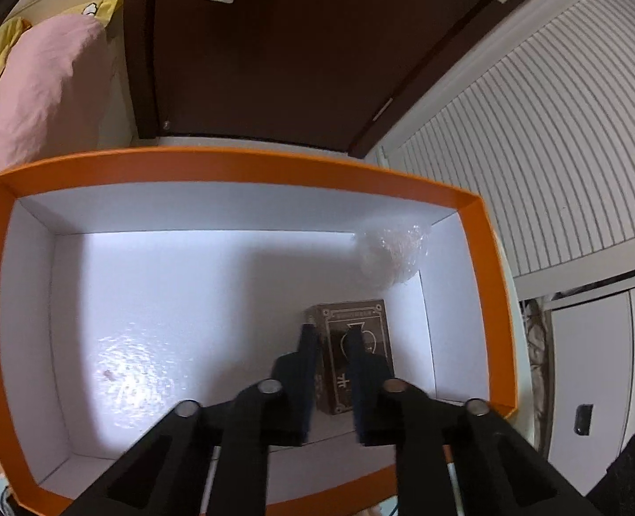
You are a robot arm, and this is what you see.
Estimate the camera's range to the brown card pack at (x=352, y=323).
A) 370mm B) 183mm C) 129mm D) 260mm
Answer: C) 129mm
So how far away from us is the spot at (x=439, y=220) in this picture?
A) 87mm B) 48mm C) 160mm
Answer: C) 160mm
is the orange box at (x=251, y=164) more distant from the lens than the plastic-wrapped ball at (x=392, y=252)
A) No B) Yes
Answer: A) No
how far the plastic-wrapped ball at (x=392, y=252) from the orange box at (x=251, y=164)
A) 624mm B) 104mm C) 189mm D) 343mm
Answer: B) 104mm
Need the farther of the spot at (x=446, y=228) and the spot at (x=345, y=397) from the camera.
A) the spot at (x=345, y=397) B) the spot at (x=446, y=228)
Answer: B) the spot at (x=446, y=228)
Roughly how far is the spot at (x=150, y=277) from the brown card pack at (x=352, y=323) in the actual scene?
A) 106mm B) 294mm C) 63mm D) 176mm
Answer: A) 106mm
